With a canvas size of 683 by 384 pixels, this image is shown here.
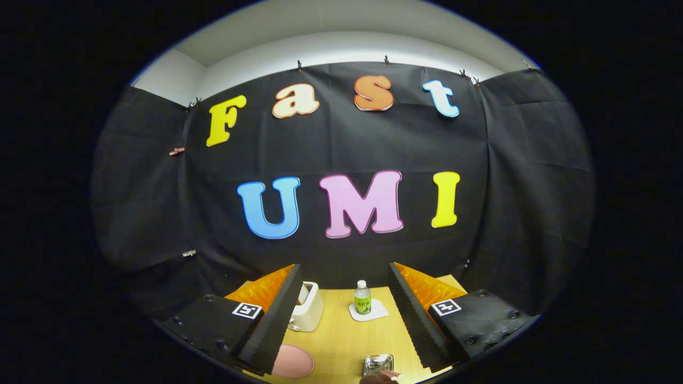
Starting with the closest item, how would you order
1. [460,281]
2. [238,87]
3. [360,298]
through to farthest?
[360,298]
[238,87]
[460,281]

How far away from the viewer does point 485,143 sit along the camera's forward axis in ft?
2.166

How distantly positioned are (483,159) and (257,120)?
3.693 ft

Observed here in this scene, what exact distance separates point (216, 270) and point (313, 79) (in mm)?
1359

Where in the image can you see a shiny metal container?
(378, 364)

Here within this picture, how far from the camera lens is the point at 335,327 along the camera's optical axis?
48.3 centimetres

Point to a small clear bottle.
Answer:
(362, 298)

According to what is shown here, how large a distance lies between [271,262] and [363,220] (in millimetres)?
509

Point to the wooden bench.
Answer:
(342, 342)

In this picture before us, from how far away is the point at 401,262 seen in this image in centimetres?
73.7

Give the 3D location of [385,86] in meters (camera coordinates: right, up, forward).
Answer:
(0.184, 0.600, 0.632)

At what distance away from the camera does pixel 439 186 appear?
27.12 inches

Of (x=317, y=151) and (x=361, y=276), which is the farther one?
(x=361, y=276)

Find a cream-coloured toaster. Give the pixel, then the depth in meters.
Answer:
(309, 309), 0.454 meters

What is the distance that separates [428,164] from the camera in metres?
0.676

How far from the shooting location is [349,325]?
0.488m

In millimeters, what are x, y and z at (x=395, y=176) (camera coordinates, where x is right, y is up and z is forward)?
(197, 103, 676)

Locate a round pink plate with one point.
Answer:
(293,361)

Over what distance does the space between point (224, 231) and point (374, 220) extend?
0.752 m

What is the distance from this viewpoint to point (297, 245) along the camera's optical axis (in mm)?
730

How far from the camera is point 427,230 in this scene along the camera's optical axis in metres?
0.715

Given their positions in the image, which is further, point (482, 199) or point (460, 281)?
point (460, 281)
